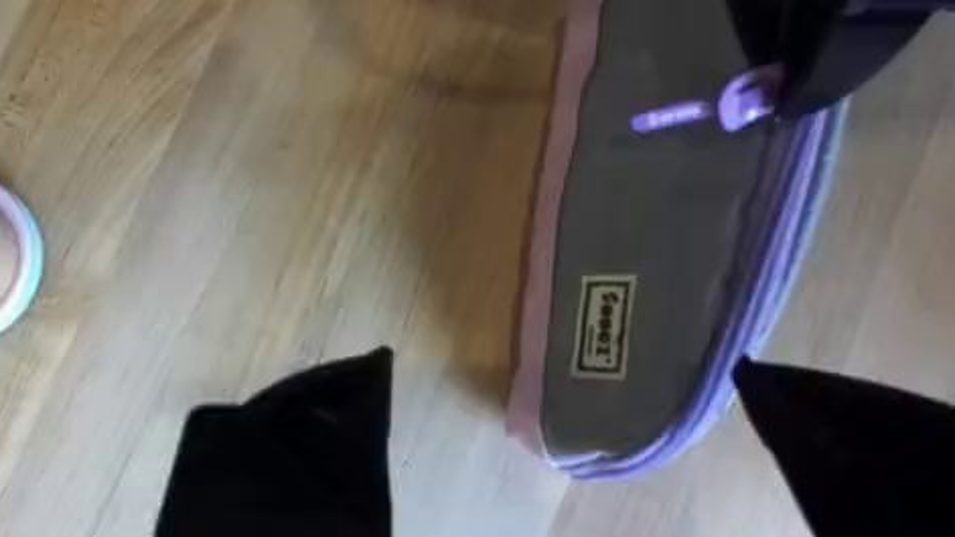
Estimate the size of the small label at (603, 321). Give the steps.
Physical size ≈ 3.9 cm
Edges: (597, 378), (609, 275)
Size in pixels = √((609 - 597)² + (378 - 275)²) = 104 px
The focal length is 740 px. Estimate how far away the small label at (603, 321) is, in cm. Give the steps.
Distance from the camera = focal length · physical size / size in pixels = 740 · 3.9 / 104 = 27.8 cm
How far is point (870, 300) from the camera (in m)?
0.328
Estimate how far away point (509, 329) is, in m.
0.330
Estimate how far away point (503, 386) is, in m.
0.328
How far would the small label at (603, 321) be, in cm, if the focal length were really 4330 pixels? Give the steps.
Distance from the camera = focal length · physical size / size in pixels = 4330 · 3.9 / 104 = 162.4 cm
